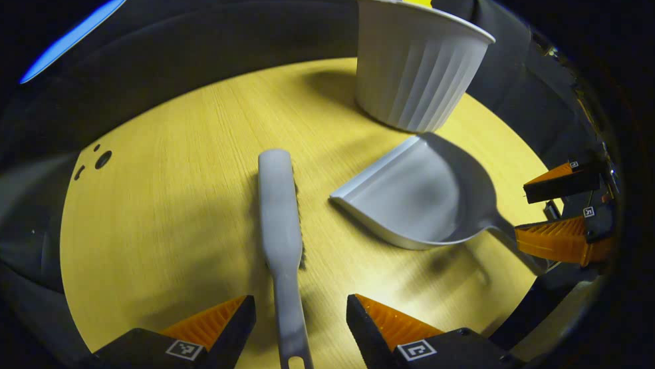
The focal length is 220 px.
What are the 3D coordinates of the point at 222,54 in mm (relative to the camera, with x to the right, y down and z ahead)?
(-194, -304, 312)

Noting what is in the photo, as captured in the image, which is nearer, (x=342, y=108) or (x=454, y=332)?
(x=454, y=332)

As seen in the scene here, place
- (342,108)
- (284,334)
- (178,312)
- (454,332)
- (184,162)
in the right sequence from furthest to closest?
(342,108)
(184,162)
(178,312)
(284,334)
(454,332)

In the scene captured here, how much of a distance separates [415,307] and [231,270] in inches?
7.59

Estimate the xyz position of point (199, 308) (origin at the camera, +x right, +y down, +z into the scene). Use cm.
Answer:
(-12.6, 14.0, 14.9)

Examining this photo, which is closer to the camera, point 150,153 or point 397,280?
point 397,280

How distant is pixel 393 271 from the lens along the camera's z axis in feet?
0.628

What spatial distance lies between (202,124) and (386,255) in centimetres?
35.7

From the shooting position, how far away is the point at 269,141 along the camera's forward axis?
0.288 metres

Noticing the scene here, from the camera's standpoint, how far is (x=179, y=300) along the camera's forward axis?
0.491 ft

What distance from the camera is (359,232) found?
0.215 metres

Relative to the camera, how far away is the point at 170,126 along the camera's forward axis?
30.3 cm

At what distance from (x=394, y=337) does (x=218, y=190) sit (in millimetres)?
244

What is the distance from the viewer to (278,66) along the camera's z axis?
421mm

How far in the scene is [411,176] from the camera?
0.266 metres

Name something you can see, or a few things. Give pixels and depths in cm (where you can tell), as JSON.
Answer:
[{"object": "bin", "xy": [415, 66]}, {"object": "grey small broom", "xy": [280, 220]}, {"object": "dustpan", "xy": [415, 193], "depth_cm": 25.0}]

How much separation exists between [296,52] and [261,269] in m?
0.494

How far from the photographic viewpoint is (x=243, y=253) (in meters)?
0.192
